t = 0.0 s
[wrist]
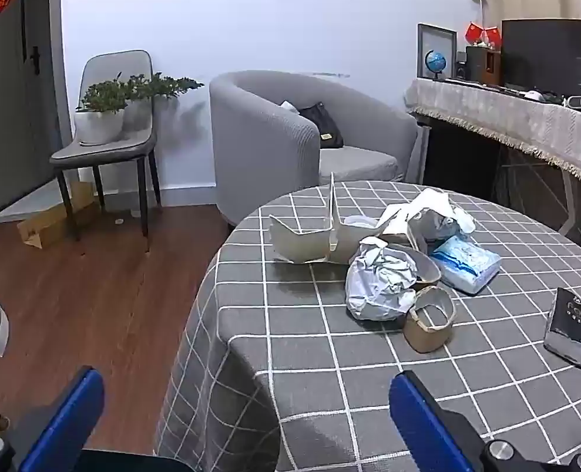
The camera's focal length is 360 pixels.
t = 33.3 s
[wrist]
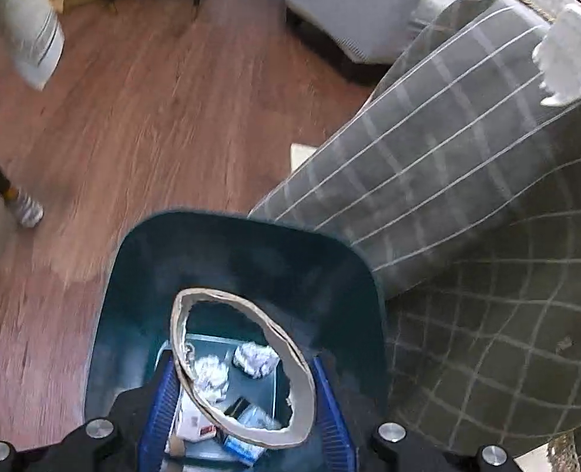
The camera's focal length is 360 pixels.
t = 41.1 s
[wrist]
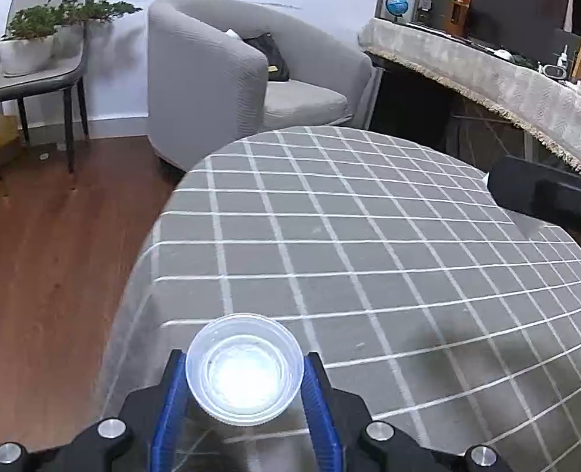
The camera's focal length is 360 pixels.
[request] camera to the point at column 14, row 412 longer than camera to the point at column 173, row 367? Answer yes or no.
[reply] Yes
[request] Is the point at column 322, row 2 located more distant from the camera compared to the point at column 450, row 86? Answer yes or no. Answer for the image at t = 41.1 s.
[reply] Yes
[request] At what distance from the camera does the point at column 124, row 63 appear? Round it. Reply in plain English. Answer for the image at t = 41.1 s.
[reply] Measured from the camera, the point at column 124, row 63 is 135 cm away.
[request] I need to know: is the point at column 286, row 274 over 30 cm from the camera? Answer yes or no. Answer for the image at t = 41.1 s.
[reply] No
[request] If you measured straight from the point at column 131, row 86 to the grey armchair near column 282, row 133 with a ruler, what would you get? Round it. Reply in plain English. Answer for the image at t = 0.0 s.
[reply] Straight-line distance, the point at column 131, row 86 to the grey armchair near column 282, row 133: 74 cm.
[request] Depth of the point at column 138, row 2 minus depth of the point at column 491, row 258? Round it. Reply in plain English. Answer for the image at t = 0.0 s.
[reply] Measured from the camera, the point at column 138, row 2 sits behind the point at column 491, row 258 by 102 cm.
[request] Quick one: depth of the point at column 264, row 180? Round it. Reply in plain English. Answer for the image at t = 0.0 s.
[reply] The point at column 264, row 180 is at a depth of 112 cm.
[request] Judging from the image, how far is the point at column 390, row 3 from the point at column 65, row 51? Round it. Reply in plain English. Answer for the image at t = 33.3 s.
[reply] Straight-line distance, the point at column 390, row 3 to the point at column 65, row 51: 94 cm.
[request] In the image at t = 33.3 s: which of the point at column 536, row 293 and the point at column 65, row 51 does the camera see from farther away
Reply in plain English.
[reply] Of the point at column 536, row 293 and the point at column 65, row 51, the camera is farther from the point at column 65, row 51.
